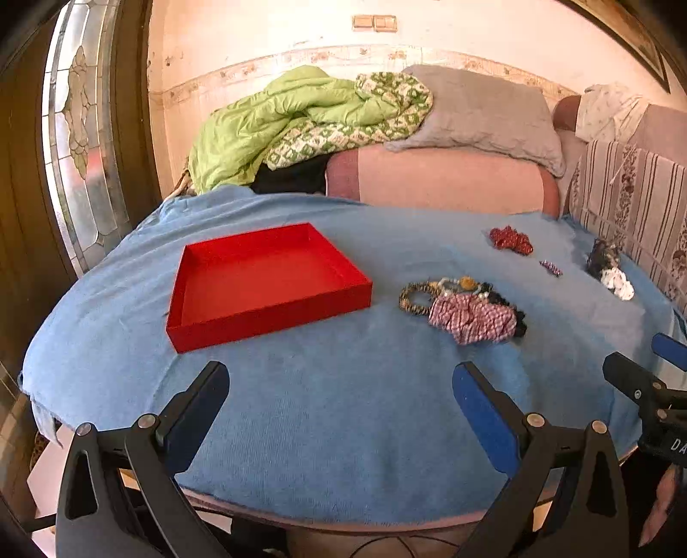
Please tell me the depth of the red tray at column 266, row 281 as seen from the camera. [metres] 0.369 metres
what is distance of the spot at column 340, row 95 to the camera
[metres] 0.678 metres
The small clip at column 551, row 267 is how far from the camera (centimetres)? 39.1 centimetres
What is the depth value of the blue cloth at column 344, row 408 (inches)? 8.1 inches
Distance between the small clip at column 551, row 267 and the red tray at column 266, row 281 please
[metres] 0.512 metres
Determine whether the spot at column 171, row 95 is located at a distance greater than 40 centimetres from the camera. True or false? True
